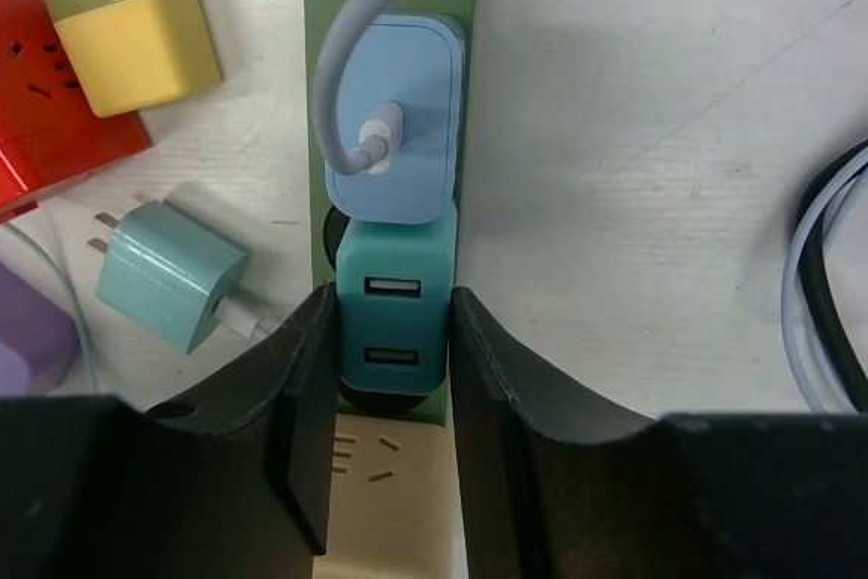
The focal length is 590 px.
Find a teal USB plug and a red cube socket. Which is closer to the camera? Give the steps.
Teal USB plug: pixel (394, 268), depth: about 12.6 cm
Red cube socket: pixel (5, 129), depth: about 16.6 cm
Compare the depths: 12.6 < 16.6
Answer: teal USB plug
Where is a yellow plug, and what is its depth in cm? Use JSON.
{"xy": [124, 9], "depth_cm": 17.5}
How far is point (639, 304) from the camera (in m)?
0.198
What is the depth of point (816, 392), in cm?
19.4
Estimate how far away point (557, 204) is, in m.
0.192
